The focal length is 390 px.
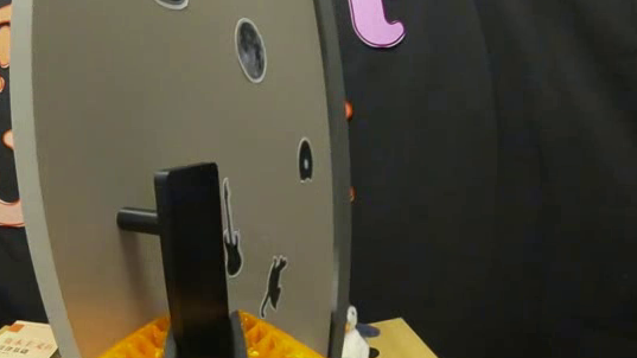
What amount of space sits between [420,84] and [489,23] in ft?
1.017

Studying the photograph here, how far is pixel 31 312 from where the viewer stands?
743 millimetres

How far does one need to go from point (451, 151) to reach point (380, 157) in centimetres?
19.5

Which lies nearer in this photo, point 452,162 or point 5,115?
point 5,115

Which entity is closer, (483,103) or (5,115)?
(5,115)

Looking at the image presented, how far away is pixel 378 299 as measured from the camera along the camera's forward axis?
3.194ft

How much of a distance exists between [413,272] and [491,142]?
428 mm

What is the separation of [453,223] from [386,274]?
22.7 centimetres

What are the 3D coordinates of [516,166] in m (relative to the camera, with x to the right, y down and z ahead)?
(0.532, -0.027, 0.935)

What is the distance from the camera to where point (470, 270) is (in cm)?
99.7

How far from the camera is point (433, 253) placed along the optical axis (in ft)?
3.203

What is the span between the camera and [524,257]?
925 mm

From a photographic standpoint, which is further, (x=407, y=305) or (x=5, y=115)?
(x=407, y=305)

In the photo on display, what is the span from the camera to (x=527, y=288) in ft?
2.998

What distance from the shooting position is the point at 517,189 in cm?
94.0

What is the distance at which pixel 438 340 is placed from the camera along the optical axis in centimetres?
102.2

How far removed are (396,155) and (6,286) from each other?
105.9cm

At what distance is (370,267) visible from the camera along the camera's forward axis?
0.957 metres

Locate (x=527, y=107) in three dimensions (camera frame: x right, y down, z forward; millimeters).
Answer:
(553, -191, 886)

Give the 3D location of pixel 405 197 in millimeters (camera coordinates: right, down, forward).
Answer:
(216, 53, 946)

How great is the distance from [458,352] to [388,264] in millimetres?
464
